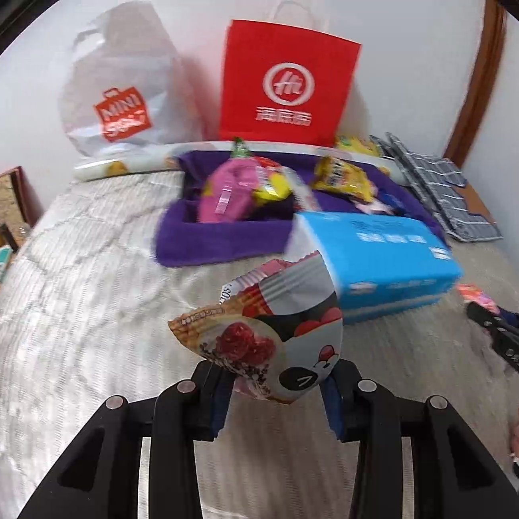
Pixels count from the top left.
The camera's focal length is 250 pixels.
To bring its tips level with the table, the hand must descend five centimetres.
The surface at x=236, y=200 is four centimetres above the table.
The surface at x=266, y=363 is nine centimetres above the table.
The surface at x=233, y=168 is six centimetres above the table.
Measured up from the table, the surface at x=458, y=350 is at zero centimetres.
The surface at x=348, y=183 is four centimetres above the table.
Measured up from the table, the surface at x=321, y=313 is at ten centimetres.
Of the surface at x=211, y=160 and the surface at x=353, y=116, the surface at x=211, y=160 is lower.
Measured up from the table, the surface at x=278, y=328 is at ten centimetres.
